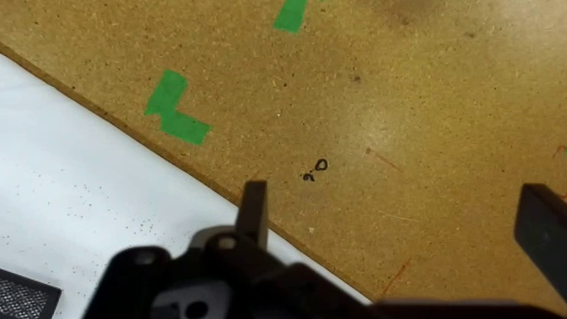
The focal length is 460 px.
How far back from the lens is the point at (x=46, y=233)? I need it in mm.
437
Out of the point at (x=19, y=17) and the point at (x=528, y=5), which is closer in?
point at (x=19, y=17)
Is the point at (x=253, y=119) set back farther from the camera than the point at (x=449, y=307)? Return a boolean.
True
